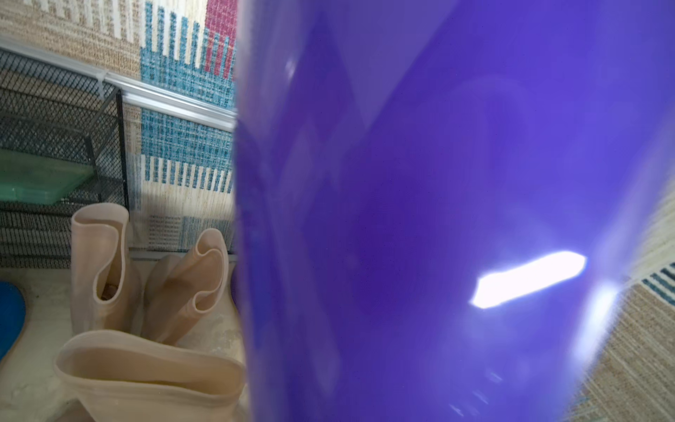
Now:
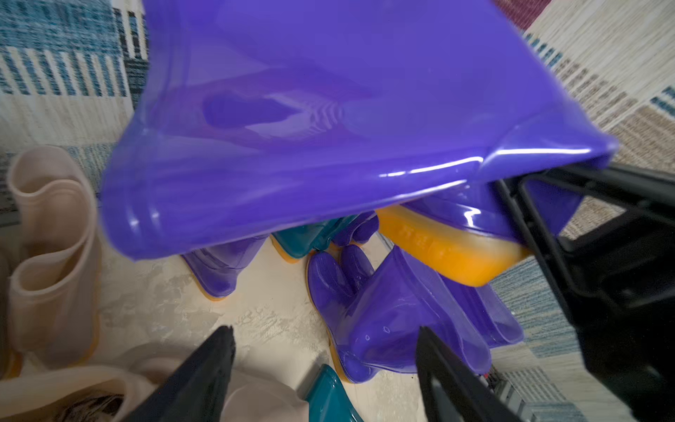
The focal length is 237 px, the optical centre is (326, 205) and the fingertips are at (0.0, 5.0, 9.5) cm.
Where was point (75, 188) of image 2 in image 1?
[217, 254]
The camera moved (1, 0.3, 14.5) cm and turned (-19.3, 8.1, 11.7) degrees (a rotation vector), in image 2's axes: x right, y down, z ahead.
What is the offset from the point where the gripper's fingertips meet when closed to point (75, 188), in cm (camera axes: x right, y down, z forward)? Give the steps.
Match in image 1: (217, 254)
Lens distortion: small
Without the rotation = (217, 254) rotated by (19.3, -8.1, -11.7) degrees = (182, 200)
Shift in x = 182 - 75 = 107 px
Pixels from centre = 182 - 326 = -144 px
Depth = (focal length · move right - pixels from centre · move ahead) / shift = (237 · 1 - (-144) · 14.5) / 107 = (237 - (-2088)) / 107 = 2325 / 107 = 21.7 cm
Right of the camera ≈ -23.2 cm
Down from the camera ≈ -1.4 cm
Offset = (right, down, depth) - fingertips = (-23.2, -1.4, 21.7) - (0.0, 5.0, 9.5) = (-23.2, -6.4, 12.2) cm
Between the fingers? no
